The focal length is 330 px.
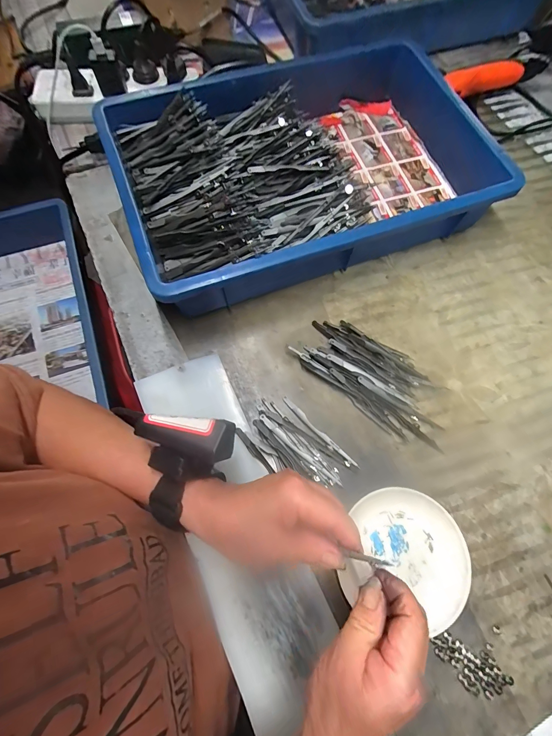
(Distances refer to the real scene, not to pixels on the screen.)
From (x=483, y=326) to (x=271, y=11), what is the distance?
2.109 feet

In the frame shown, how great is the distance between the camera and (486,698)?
0.873ft

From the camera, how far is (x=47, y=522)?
190mm

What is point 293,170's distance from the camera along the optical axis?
0.40 m

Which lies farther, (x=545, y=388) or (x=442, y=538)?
(x=545, y=388)

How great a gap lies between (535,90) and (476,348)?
49.6 centimetres

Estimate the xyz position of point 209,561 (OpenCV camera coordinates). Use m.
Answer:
(-0.058, 0.173, 0.292)

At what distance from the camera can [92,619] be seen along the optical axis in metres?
0.18

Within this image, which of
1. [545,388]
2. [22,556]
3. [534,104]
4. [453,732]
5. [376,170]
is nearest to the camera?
[22,556]

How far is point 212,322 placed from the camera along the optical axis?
396 mm

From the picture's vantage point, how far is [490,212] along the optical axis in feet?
1.50

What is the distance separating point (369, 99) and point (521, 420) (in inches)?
19.97

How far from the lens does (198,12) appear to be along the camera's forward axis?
1.746ft

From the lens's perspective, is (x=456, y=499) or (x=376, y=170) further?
(x=376, y=170)

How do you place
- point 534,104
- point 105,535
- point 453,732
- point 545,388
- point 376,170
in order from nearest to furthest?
point 105,535 < point 453,732 < point 545,388 < point 376,170 < point 534,104

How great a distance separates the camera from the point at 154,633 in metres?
0.21

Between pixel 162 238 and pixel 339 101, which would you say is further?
pixel 339 101

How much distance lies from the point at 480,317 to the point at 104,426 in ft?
1.39

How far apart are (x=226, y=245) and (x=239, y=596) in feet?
1.08

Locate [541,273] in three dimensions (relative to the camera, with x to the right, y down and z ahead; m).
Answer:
(0.345, -0.122, 0.424)

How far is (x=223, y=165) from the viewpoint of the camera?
1.203ft

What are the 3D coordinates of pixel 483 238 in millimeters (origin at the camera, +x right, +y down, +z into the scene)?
(280, -174, 445)

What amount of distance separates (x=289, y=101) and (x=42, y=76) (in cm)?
36.9
